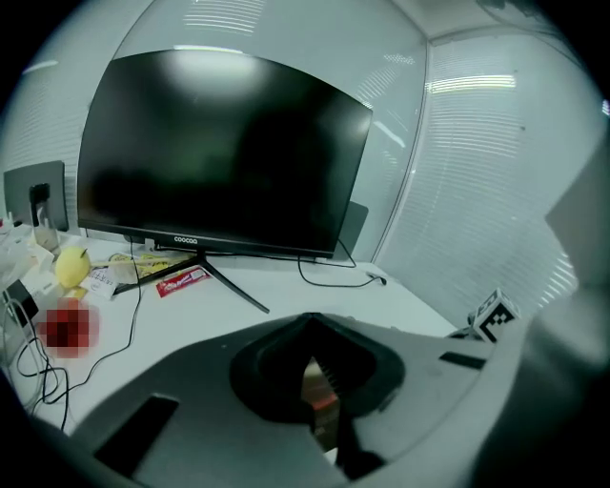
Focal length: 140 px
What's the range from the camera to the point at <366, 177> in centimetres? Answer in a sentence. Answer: From the lens, the point at <366, 177> is about 52.8 cm away.
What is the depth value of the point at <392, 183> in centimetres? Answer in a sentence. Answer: The point at <392, 183> lies at roughly 58.9 cm from the camera.
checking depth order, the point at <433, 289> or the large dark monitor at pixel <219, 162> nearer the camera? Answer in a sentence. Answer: In the depth comparison of the point at <433, 289> and the large dark monitor at pixel <219, 162>, the closer one is the large dark monitor at pixel <219, 162>.
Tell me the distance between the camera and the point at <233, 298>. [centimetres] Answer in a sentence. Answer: Looking through the camera, the point at <233, 298> is about 27.3 cm away.
